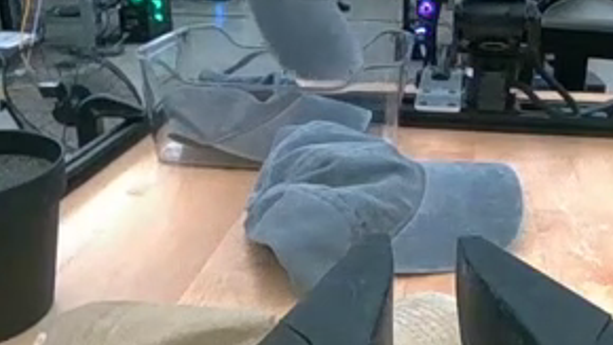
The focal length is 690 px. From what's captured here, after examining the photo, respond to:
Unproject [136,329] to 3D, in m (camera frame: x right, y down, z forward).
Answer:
(-0.075, 0.069, 0.314)

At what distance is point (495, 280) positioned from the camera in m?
0.086

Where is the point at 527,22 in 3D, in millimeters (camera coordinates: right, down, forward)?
(232, -158, 696)

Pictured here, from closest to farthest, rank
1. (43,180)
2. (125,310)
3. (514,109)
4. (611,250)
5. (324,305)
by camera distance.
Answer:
(324,305) → (125,310) → (43,180) → (611,250) → (514,109)

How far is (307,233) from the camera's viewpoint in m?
0.447

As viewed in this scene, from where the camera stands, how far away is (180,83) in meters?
0.625

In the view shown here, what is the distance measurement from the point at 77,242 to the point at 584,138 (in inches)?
20.02

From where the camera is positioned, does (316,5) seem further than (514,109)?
No

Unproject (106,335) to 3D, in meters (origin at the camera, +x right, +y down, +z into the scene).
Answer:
(-0.087, 0.071, 0.311)

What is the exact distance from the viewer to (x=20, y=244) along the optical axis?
39.2cm

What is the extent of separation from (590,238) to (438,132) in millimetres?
259

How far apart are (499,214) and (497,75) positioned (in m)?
0.279

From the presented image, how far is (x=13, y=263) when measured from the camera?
1.289ft

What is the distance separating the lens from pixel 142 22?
3926 millimetres

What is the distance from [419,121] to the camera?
755mm

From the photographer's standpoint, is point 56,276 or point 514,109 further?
point 514,109

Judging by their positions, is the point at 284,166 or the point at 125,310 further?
the point at 284,166

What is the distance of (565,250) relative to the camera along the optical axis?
19.17 inches

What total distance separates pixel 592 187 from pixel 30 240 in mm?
452

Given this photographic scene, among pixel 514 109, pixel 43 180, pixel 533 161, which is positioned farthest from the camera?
pixel 514 109

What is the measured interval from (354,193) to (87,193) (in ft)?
0.833

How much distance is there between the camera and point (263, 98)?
0.606m

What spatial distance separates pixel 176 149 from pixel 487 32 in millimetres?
340
